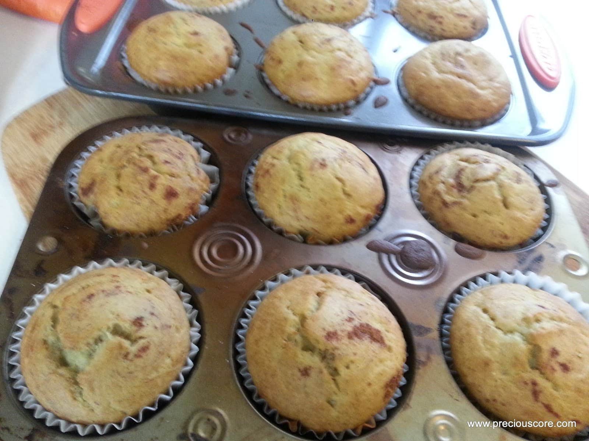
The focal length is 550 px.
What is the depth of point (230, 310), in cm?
20.7
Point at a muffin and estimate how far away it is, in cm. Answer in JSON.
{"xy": [105, 345], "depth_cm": 18.7}
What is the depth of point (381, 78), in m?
0.280
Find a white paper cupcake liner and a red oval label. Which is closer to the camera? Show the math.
White paper cupcake liner: pixel (128, 419), depth ~ 18.8 cm
Red oval label: pixel (539, 52), depth ~ 29.3 cm
Compare the depths: 18.8 < 29.3
Closer to the camera: white paper cupcake liner
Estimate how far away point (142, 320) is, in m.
0.193
